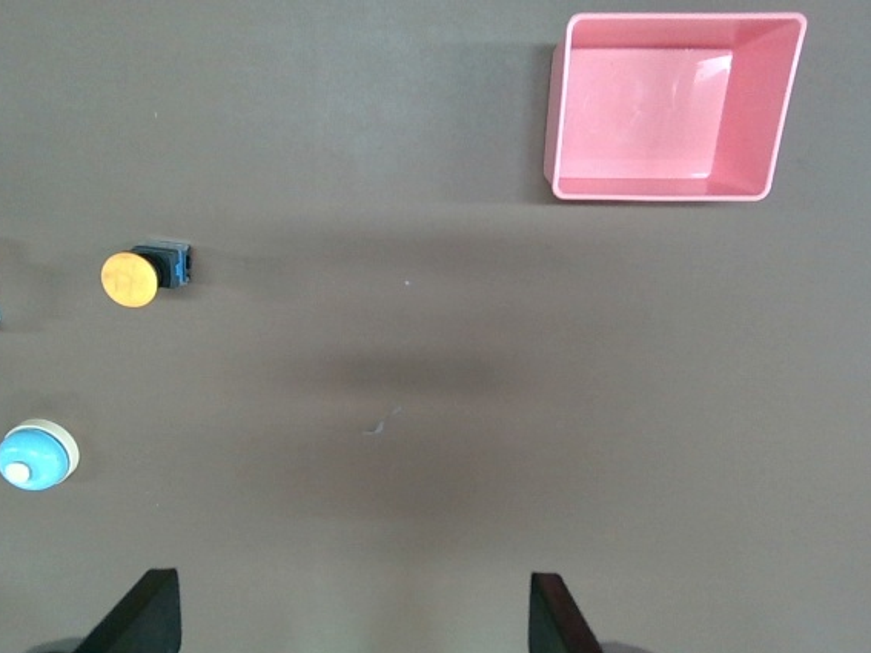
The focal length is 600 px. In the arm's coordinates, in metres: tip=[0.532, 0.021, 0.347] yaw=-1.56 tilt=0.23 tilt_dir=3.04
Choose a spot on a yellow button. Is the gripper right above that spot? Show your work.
Yellow button: pixel (128, 272)
Where the gripper would land: (393, 300)
Gap right in the picture ~ -0.185 m
Gap up in the picture ~ 0.039 m
Picture right, in the arm's axes = (cos(yaw), sin(yaw)) = (cos(-1.56), sin(-1.56)) = (0.011, -1.000)
Picture up, in the arm's axes = (-sin(yaw), cos(yaw)) = (1.000, 0.011)
Move = gap right * picture right + gap up * picture up = -0.185 * (0.011, -1.000) + 0.039 * (1.000, 0.011) = (0.037, 0.185) m
Goal = tip + move = (0.532, 0.021) + (0.037, 0.185) = (0.569, 0.206) m
Length of the move = sqrt(0.037**2 + 0.185**2) = 0.189 m
Lined up (within 0.02 m)? 0.189 >= 0.02, so no
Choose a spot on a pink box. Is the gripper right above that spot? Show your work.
Pink box: pixel (667, 100)
Where the gripper would land: (393, 300)
Gap right in the picture ~ 0.204 m
Gap up in the picture ~ 0.152 m
Picture right, in the arm's axes = (cos(yaw), sin(yaw)) = (cos(-1.56), sin(-1.56)) = (0.011, -1.000)
Picture up, in the arm's axes = (-sin(yaw), cos(yaw)) = (1.000, 0.011)
Move = gap right * picture right + gap up * picture up = 0.204 * (0.011, -1.000) + 0.152 * (1.000, 0.011) = (0.154, -0.202) m
Goal = tip + move = (0.532, 0.021) + (0.154, -0.202) = (0.686, -0.181) m
Length of the move = sqrt(0.154**2 + (-0.202)**2) = 0.254 m
Lined up (within 0.02 m)? 0.254 >= 0.02, so no
